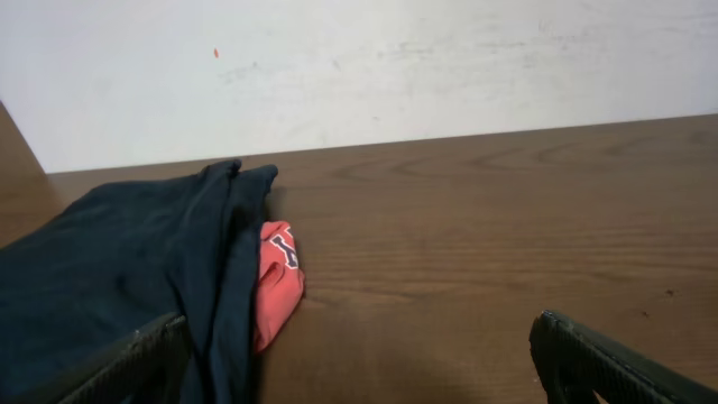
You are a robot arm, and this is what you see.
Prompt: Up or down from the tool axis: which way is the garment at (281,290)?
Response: down

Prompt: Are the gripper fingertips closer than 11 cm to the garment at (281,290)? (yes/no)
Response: no

